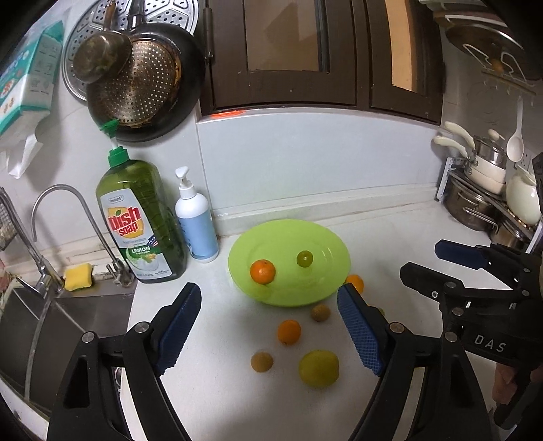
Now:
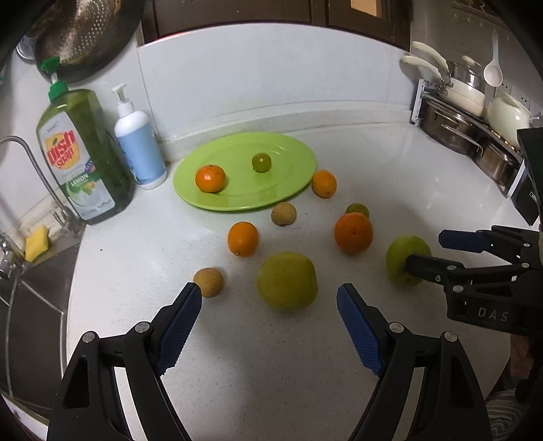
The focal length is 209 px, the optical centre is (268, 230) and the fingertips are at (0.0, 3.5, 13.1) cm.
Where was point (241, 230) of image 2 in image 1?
[288, 327]
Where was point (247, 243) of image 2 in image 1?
[293, 337]
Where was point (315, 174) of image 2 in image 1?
[348, 276]
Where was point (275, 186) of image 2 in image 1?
[315, 284]
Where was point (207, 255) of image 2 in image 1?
[258, 339]
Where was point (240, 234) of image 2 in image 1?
[288, 330]
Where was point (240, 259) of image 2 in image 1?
[285, 346]
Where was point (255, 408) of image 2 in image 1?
out of view
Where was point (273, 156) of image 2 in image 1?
[314, 253]
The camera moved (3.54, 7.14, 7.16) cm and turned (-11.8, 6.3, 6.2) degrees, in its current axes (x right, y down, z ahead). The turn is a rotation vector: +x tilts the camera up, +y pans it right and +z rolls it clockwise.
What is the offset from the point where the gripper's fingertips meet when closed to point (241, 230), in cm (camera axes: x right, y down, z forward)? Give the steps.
Match in image 1: (288, 327)
Lens distortion: too large to triangulate
Depth: about 20.3 cm
Right of the camera = (x - centre x) * depth / focal length = (241 - 268) * 20.3 / 209 = -2.6 cm
Down from the camera = (y - centre y) * depth / focal length = (230 - 230) * 20.3 / 209 = 0.0 cm
Offset = (right, down, depth) - fingertips = (-2.6, 0.0, 20.3) - (0.0, 3.5, 13.1) = (-2.6, -3.5, 7.2) cm
Is that point where the fingertips would close? no
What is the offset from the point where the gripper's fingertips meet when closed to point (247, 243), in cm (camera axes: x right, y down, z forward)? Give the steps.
Match in image 1: (293, 337)
Lens distortion: too large to triangulate
Depth: about 20.0 cm
Right of the camera = (x - centre x) * depth / focal length = (247 - 268) * 20.0 / 209 = -2.0 cm
Down from the camera = (y - centre y) * depth / focal length = (243 - 230) * 20.0 / 209 = 1.2 cm
Offset = (right, down, depth) - fingertips = (-2.0, 1.2, 20.0) - (0.0, 3.5, 13.1) = (-2.0, -2.3, 6.9) cm
Is that point where the fingertips would close? no
